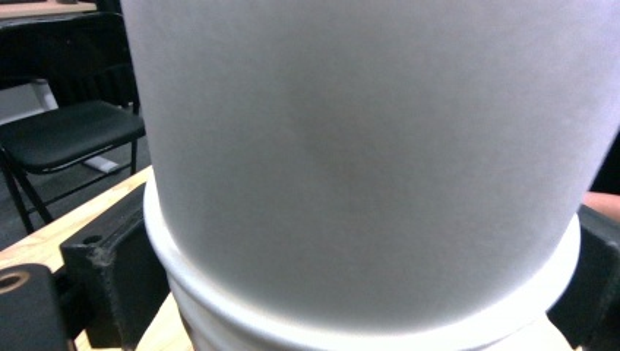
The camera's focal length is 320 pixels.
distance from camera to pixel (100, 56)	1.004 m
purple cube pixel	purple cube not visible
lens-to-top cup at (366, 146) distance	0.037 m
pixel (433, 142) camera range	0.037 m
